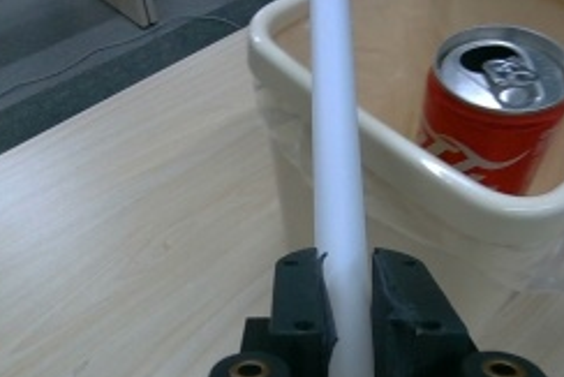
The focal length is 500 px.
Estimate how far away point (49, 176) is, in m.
0.38
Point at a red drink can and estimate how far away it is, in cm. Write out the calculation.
Position in the image: (498, 107)
Edge pixels: (433, 69), (553, 129)
Size in pixels = √((553 − 433)² + (129 − 69)²) = 134 px
True size ≈ 5.2 cm
Depth = focal length × true size / size in pixels = 500 × 5.2 / 134 = 19.4 cm
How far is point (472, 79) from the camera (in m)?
0.20
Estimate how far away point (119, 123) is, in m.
0.41
